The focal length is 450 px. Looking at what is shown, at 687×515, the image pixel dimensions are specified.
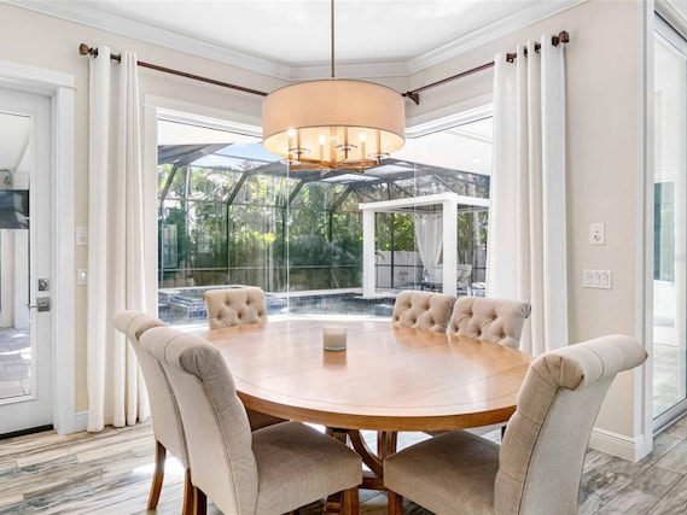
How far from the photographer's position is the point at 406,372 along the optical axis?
69.2 inches

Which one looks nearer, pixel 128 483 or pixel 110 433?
pixel 128 483

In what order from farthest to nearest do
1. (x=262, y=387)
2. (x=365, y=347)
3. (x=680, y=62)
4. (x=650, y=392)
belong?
1. (x=680, y=62)
2. (x=650, y=392)
3. (x=365, y=347)
4. (x=262, y=387)

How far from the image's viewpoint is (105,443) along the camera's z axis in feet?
9.20

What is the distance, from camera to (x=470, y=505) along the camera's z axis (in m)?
1.38

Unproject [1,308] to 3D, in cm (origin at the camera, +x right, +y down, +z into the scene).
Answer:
(-224, 33, 290)

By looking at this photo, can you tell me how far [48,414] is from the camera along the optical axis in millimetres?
3010

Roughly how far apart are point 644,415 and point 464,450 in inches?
67.8

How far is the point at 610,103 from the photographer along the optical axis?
2.73m

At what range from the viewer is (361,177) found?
481 cm

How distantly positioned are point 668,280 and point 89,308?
13.0 feet

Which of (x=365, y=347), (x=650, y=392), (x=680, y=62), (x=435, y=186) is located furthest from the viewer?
(x=435, y=186)

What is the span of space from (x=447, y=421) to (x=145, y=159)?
9.47 feet

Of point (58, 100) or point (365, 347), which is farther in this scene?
point (58, 100)

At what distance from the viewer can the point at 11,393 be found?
290 centimetres

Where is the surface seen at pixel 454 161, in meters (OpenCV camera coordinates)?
(1.01, -0.88, 4.16)

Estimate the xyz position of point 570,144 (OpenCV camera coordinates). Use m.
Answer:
(1.43, -0.72, 2.91)

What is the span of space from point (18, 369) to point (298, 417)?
102 inches

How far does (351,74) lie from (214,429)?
343 cm

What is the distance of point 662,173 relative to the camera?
3113mm

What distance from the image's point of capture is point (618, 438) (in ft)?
8.89

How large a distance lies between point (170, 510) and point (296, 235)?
9.25 feet
